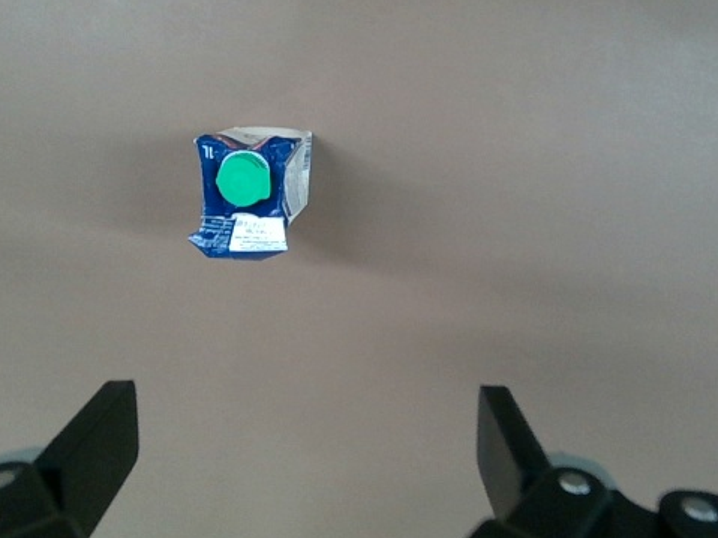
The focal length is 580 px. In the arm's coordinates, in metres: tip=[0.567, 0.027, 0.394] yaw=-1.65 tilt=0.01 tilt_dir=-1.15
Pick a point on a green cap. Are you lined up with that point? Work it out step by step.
Green cap: at (243, 179)
Spot straight below the gripper: (331, 205)
Error right in the picture ≈ -0.051 m
Error up in the picture ≈ 0.045 m
Picture right, in the arm's axes = (cos(yaw), sin(yaw)) = (cos(-1.65), sin(-1.65)) = (-0.079, -0.997)
Picture up, in the arm's axes = (-sin(yaw), cos(yaw)) = (0.997, -0.079)
Move = error right · picture right + error up · picture up = -0.051 · (-0.079, -0.997) + 0.045 · (0.997, -0.079) = (0.049, 0.047) m
Target = tip + move = (0.567, 0.027) + (0.049, 0.047) = (0.616, 0.074) m
Distance to move = √(0.049² + 0.047²) = 0.068 m
Lined up (within 0.02 m)? 0.068 ≥ 0.02, so no
